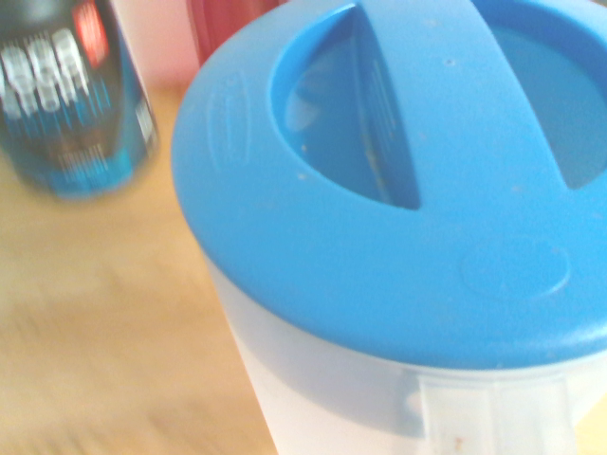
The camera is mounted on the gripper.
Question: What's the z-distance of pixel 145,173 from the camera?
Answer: The z-distance from the camera to pixel 145,173 is 50.9 cm.

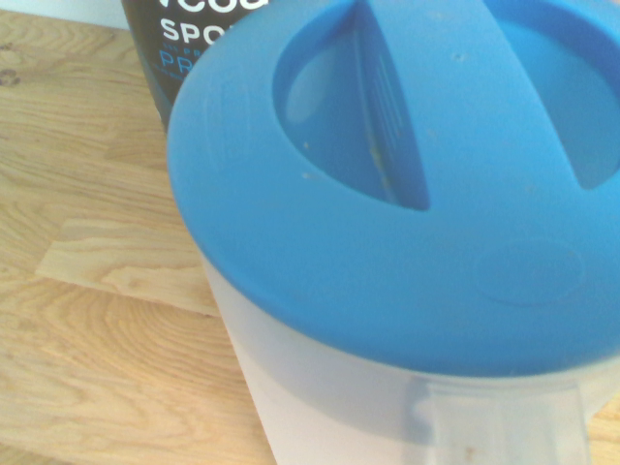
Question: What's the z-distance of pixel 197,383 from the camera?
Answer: The z-distance from the camera to pixel 197,383 is 34.0 cm.

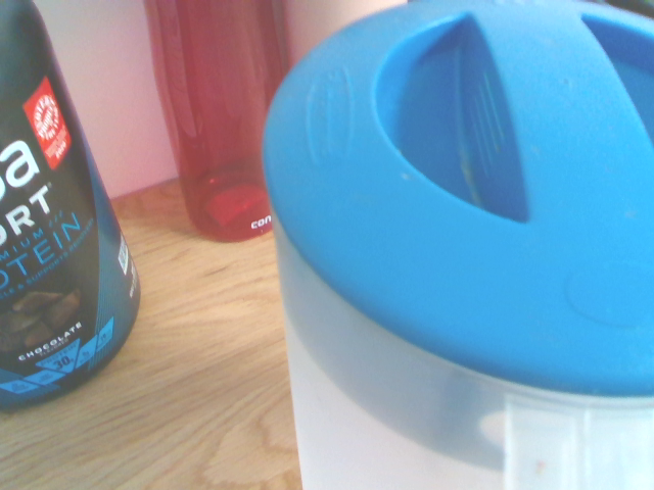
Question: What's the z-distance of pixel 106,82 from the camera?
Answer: The z-distance from the camera to pixel 106,82 is 41.0 cm.

